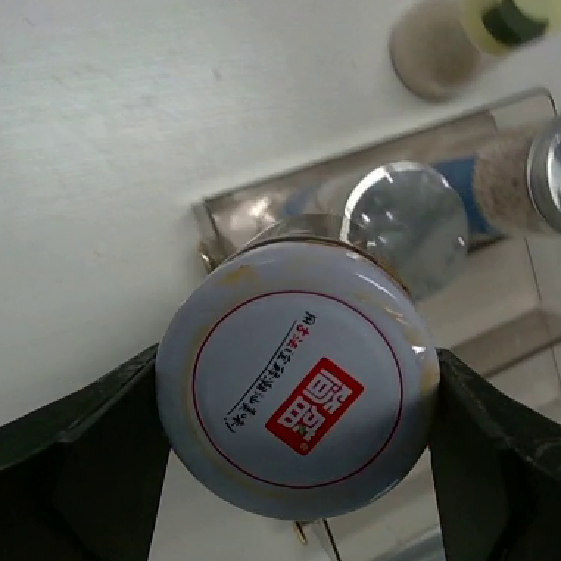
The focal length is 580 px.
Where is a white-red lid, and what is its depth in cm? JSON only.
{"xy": [298, 358], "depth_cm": 11.4}
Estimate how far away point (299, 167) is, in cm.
37.2
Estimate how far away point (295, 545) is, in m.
0.400
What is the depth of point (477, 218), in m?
0.324
